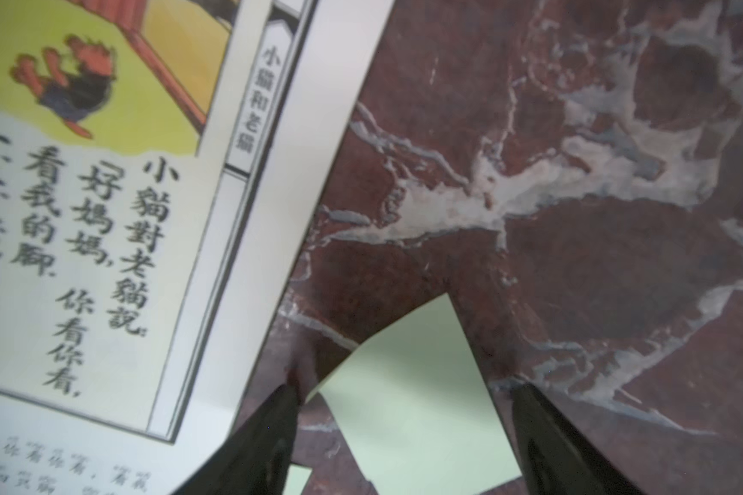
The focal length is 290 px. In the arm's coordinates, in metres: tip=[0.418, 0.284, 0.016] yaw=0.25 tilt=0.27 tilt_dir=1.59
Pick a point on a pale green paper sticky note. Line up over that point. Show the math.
Pale green paper sticky note: at (407, 397)
Spot straight below the gripper: (405, 392)
Error right in the picture ~ 0.000 m
Error up in the picture ~ -0.002 m
Picture right, in the arm's axes = (cos(yaw), sin(yaw)) = (cos(0.25), sin(0.25)) = (0.969, 0.247)
Picture up, in the arm's axes = (-sin(yaw), cos(yaw)) = (-0.247, 0.969)
Move = error right * picture right + error up * picture up = 0.000 * (0.969, 0.247) + (-0.002) * (-0.247, 0.969) = (0.000, -0.002) m
Goal = tip + move = (0.418, 0.284) + (0.000, -0.002) = (0.418, 0.282) m
Distance to move = sqrt(0.000**2 + (-0.002)**2) = 0.002 m
Already lined up (within 0.02 m)? 0.002 < 0.02, so yes
